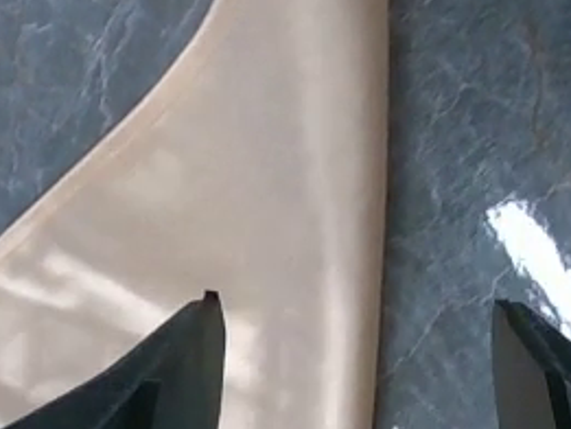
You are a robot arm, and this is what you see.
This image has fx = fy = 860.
Prompt: Pixel (99, 184) or pixel (375, 130), which one's closer?
Response: pixel (375, 130)

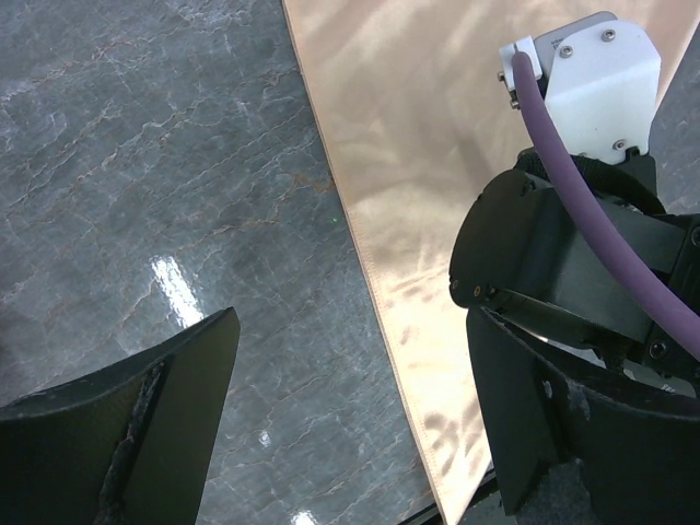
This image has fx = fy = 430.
Prompt: Pixel (680, 188) or pixel (383, 102), which one's closer?
Response: pixel (383, 102)

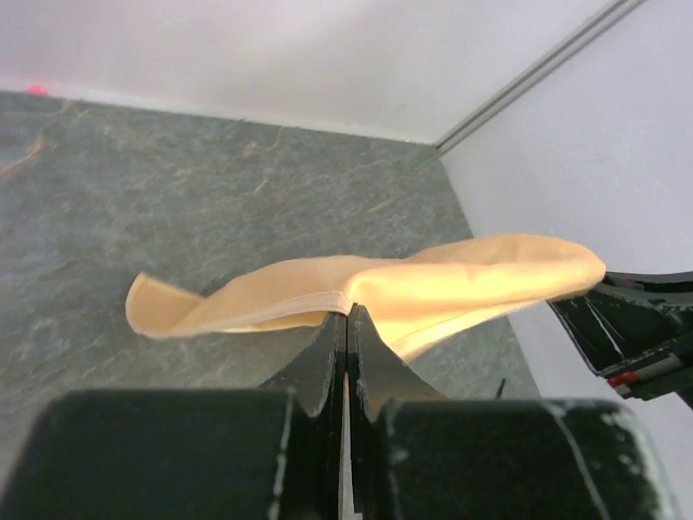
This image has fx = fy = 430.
Prompt: Pixel (262, 56) or pixel (597, 72), which one's closer?
Response: pixel (262, 56)

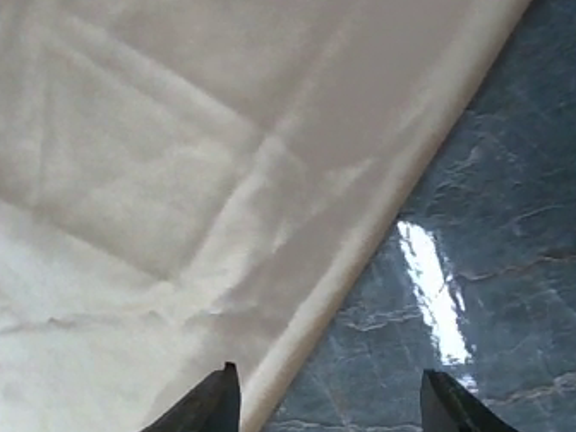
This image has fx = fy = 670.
Prompt: Pixel (117, 258) or pixel (552, 110), which one's closer?
Response: pixel (552, 110)

